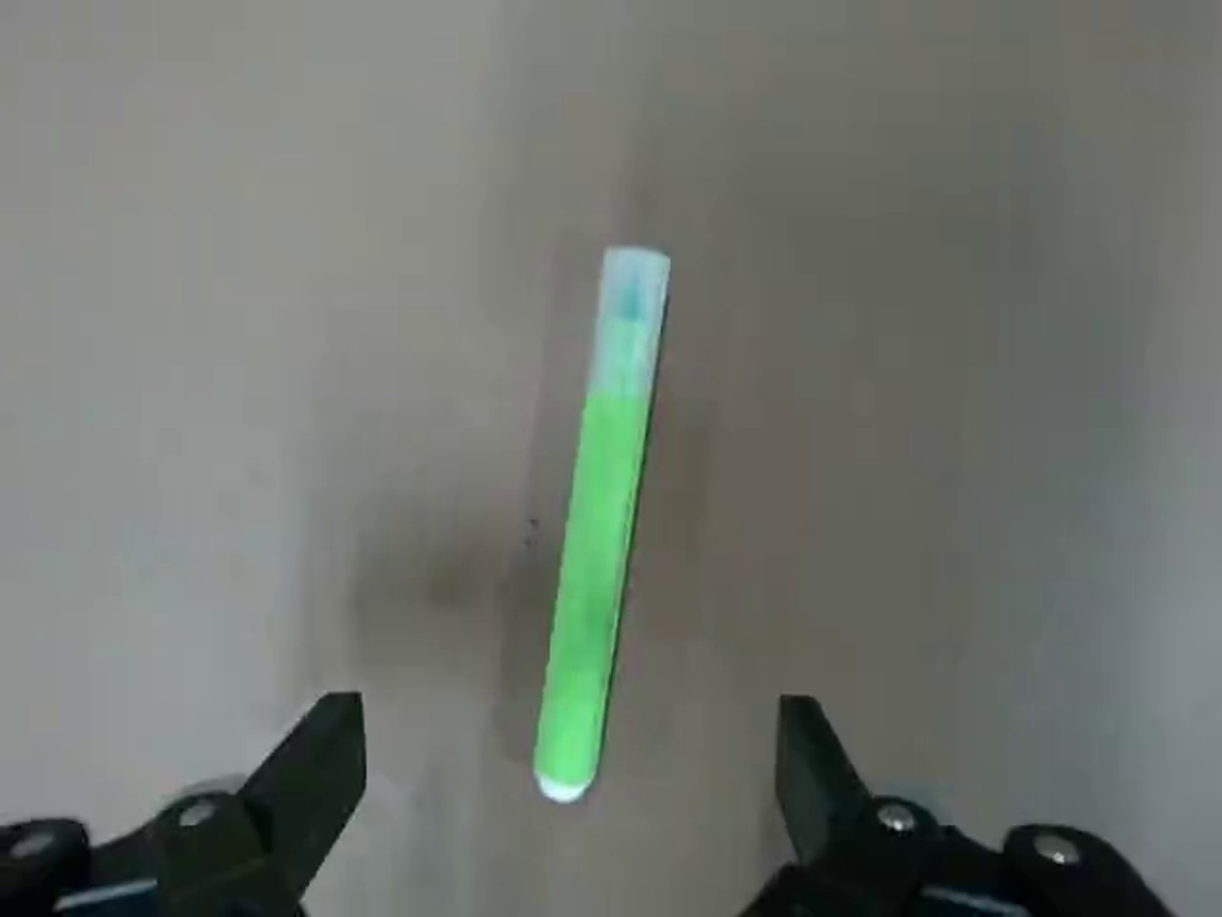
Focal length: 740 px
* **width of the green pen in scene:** 0.016 m
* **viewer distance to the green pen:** 0.169 m
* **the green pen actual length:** 0.129 m
